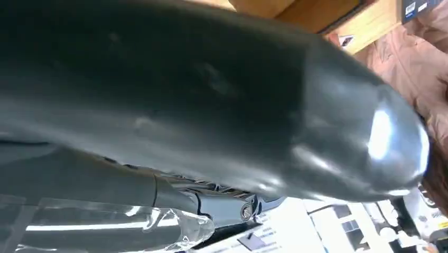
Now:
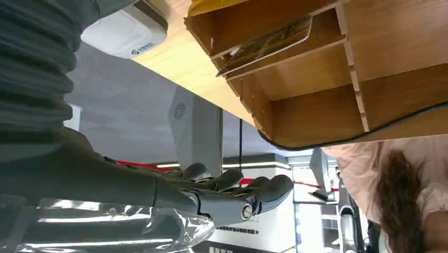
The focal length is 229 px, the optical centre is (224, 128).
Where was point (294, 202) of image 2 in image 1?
[308, 213]
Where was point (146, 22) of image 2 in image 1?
out of view
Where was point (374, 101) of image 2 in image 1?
out of view
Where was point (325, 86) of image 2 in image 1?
out of view
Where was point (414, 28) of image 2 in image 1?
out of view
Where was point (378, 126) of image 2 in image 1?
out of view
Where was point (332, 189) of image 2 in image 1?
hidden
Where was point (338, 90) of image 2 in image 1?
out of view
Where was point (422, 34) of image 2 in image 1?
out of view
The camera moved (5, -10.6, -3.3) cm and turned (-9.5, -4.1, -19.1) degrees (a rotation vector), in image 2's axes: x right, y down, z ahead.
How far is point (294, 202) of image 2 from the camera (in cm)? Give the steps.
In image 1: (308, 213)
Lens distortion: small
Without the rotation = (308, 213) rotated by (9.5, 4.1, 19.1) degrees = (296, 198)
Shift in y = 198 - 202 = -4 px, too small to triangulate
Estimated depth: about 505.2 cm
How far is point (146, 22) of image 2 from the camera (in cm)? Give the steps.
In image 1: out of view, so can't triangulate
Estimated depth: about 22.9 cm
